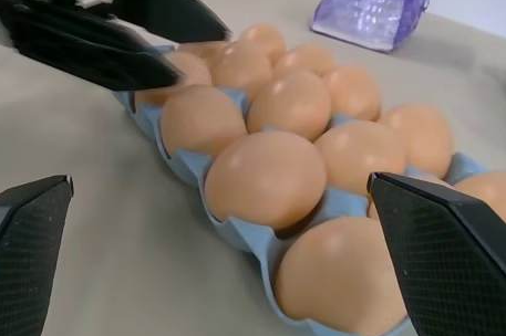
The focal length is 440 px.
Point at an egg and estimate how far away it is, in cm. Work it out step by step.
Location: (336, 276)
Endpoints: (317, 226), (350, 333)
Span in the image = sqrt((350 - 317)^2 + (333 - 226)^2) = 112 px
Physical span ≈ 3.8 cm
Depth = focal length * physical span / span in the image = 440 * 3.8 / 112 = 14.9 cm
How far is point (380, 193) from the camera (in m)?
0.10
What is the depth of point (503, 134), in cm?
33.5
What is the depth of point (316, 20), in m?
0.52
